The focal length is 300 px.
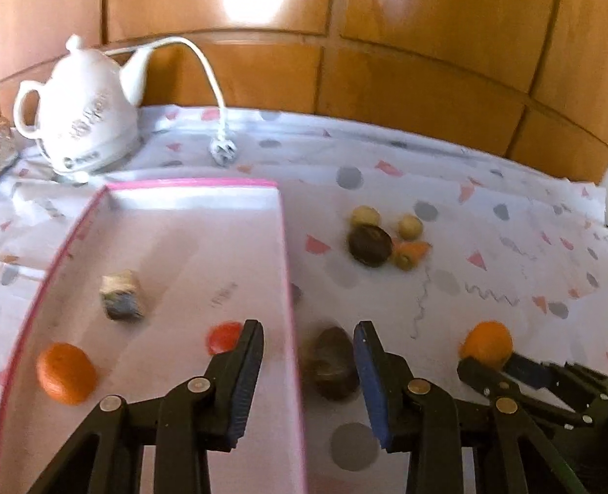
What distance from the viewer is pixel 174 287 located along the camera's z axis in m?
0.214

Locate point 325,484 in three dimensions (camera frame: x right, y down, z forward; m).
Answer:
(0.012, 0.132, 0.128)

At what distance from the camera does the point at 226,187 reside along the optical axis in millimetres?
276

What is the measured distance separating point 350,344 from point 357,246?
0.094 meters

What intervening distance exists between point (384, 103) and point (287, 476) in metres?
0.496

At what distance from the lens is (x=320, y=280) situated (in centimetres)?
23.9

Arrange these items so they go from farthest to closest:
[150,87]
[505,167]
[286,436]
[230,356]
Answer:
[505,167]
[150,87]
[286,436]
[230,356]

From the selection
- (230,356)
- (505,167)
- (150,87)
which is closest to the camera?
(230,356)

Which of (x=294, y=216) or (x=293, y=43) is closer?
(x=294, y=216)

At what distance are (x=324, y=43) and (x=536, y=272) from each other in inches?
17.16

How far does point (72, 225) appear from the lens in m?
0.253

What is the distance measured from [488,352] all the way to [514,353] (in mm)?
33

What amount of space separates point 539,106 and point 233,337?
0.639 m

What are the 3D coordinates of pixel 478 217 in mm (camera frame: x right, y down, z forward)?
(233, -40, 350)

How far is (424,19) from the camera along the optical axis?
33.2 cm

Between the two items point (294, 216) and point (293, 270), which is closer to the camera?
point (293, 270)

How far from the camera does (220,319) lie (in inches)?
7.83

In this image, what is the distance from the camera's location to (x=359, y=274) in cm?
25.1

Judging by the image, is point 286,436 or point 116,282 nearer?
point 286,436

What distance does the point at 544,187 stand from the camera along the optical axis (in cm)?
46.4

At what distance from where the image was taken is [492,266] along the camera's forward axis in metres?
0.287

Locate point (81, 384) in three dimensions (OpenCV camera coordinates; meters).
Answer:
(-0.133, 0.082, 0.129)

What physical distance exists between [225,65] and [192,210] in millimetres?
273
